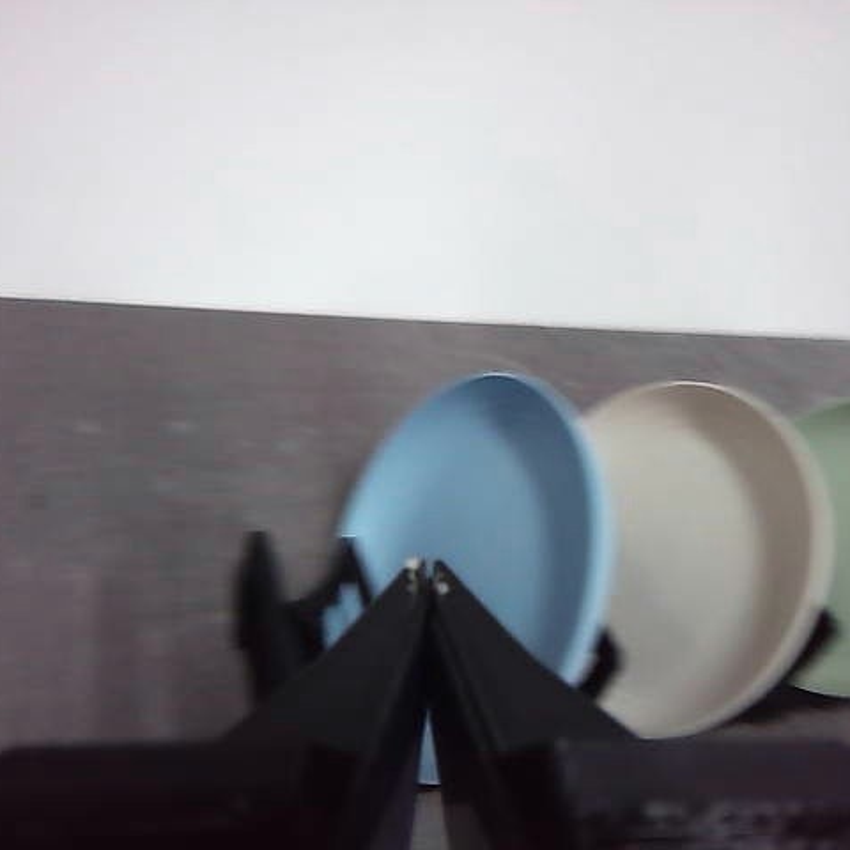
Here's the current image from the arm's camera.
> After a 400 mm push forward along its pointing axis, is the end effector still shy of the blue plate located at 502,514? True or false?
False
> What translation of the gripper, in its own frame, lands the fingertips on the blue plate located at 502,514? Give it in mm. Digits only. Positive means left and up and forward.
(-40, -119, 263)
